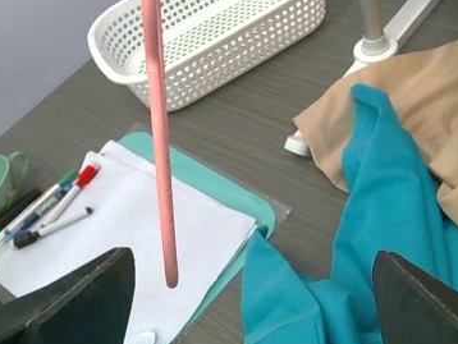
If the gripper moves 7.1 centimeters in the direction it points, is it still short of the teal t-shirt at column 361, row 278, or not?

Yes

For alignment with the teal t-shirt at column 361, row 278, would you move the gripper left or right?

right

